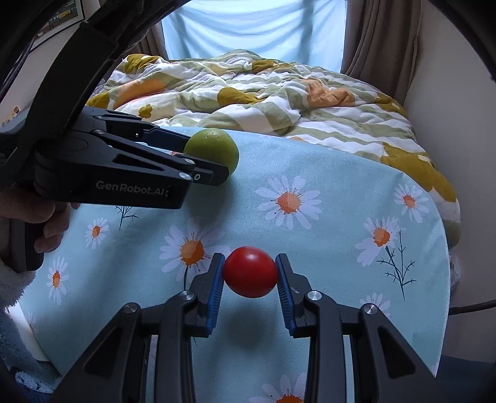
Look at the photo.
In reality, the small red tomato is 3 cm wide.
